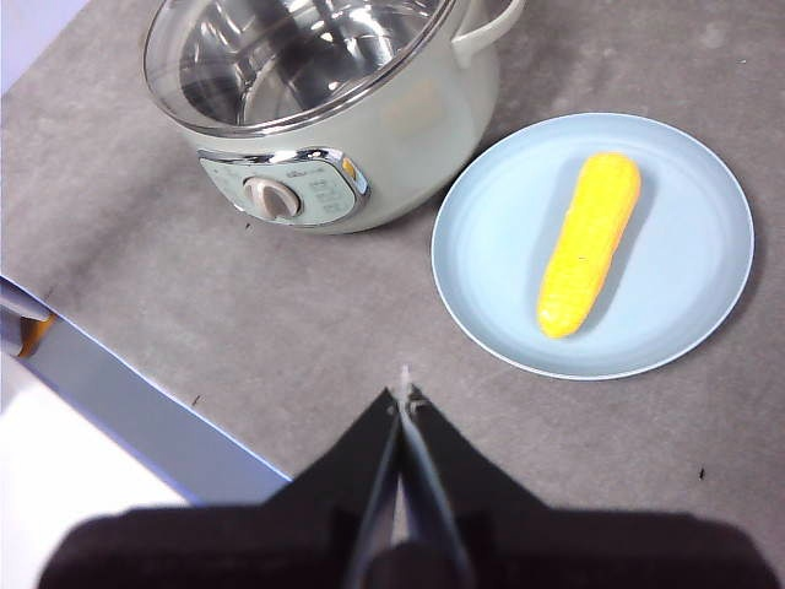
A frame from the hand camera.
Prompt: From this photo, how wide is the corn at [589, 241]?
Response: 35 millimetres, roughly.

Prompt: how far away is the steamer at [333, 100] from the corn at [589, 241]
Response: About 178 millimetres.

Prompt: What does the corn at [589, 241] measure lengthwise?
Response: 130 millimetres or so.

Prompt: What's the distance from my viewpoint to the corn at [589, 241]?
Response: The camera is 345 millimetres from the corn at [589, 241].

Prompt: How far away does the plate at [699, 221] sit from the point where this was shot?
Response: Around 364 millimetres.

